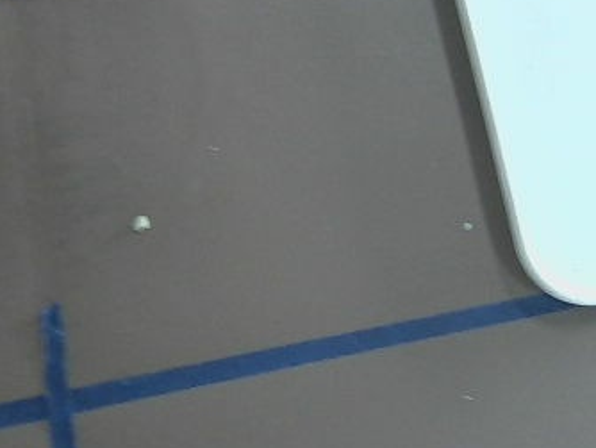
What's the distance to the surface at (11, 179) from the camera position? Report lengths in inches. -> It's roughly 13.7 inches from the lens.
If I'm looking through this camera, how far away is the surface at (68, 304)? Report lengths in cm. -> Its depth is about 34.2 centimeters.
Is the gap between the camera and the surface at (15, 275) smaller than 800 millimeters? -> yes
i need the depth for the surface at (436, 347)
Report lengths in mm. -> It's 369 millimeters away.
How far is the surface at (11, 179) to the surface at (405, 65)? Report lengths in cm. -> Roughly 18.4 centimeters.
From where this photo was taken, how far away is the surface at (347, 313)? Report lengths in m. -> About 0.364 meters.
